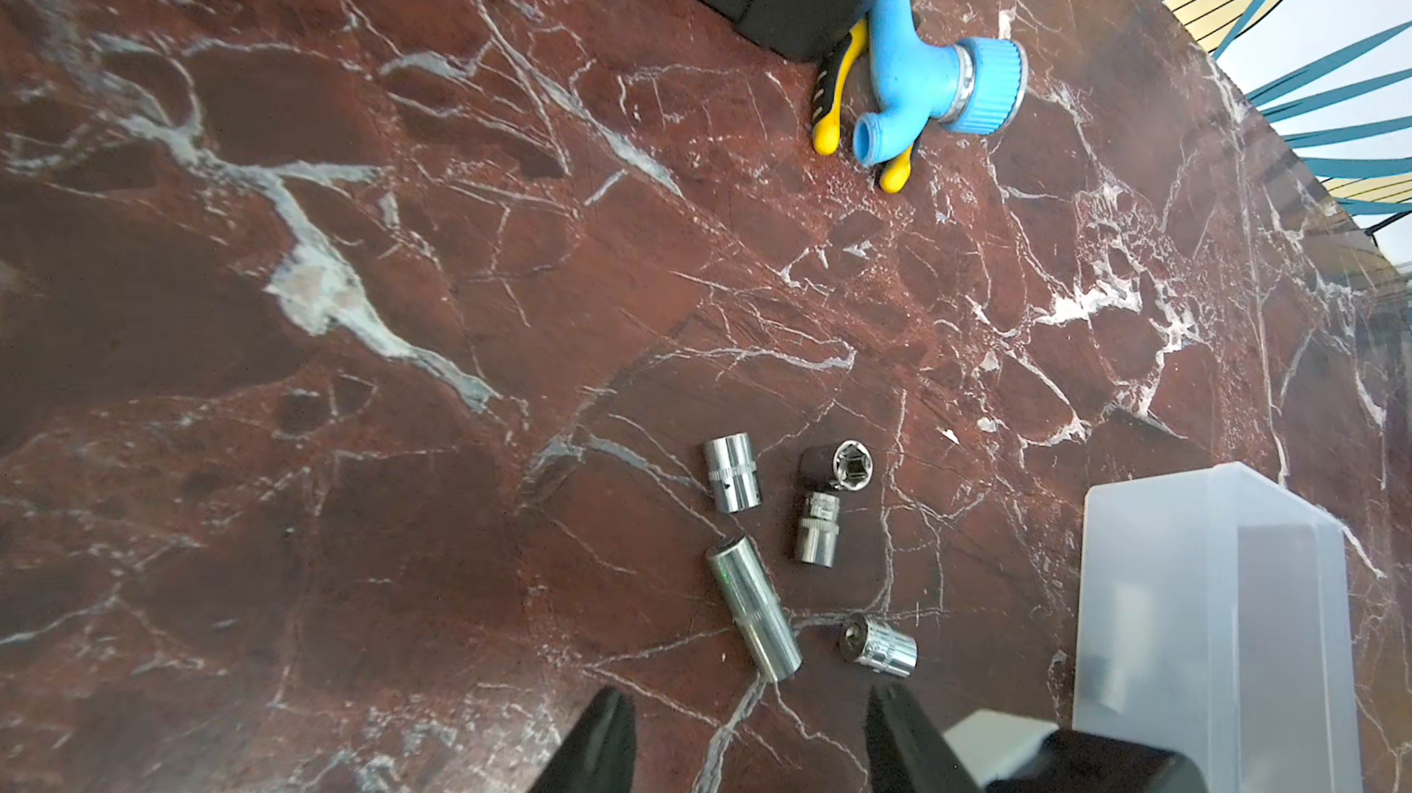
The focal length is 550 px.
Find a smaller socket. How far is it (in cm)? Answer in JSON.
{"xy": [819, 523], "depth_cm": 20.9}
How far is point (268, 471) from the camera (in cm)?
14.8
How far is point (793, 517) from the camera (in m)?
0.220
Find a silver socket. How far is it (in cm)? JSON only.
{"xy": [732, 557], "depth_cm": 18.9}
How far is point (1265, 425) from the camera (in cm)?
41.6
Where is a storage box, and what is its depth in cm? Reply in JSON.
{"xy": [1216, 666], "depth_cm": 22.3}
